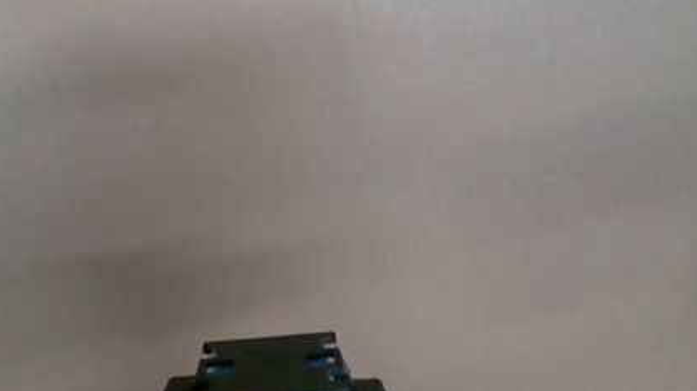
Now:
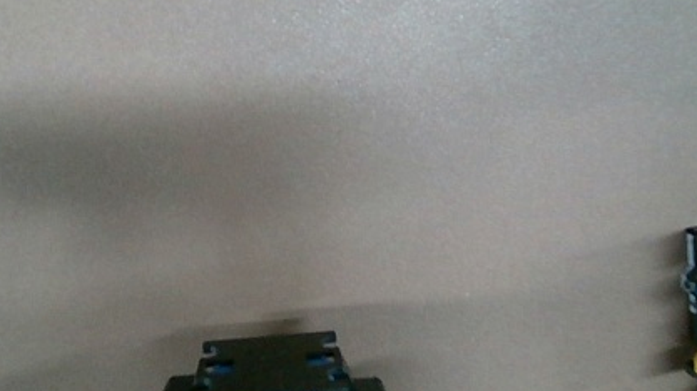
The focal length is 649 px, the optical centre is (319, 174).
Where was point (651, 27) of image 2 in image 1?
out of view
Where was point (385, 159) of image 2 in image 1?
[601, 198]
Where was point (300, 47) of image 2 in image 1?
[557, 142]
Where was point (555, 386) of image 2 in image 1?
[693, 315]
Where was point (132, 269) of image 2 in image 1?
[463, 266]
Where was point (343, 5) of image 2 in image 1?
[581, 118]
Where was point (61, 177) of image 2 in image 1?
[427, 220]
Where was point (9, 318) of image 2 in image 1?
[396, 296]
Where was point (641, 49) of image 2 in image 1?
out of view
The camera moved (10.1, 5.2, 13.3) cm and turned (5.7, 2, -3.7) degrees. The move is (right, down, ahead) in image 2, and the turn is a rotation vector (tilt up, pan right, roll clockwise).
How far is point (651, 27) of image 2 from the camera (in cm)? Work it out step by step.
In image 1: out of view, so can't triangulate
Depth ≈ 16.5 cm
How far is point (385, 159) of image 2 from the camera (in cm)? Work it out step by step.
In image 1: (601, 198)
Lens distortion: small
Corrected for the turn = (601, 198) rotated by (-5.7, -2, 3.7) degrees = (573, 280)
Shift in x = 573 - 385 = 188 px
Pixels from centre = 573 - 319 = 254 px
Depth = (focal length · move right - pixels from centre · move ahead) / shift = (649 · 10.1 - 254 · 13.3) / 188 = (6554.9 - 3378.2) / 188 = 3176.7 / 188 = 16.9 cm
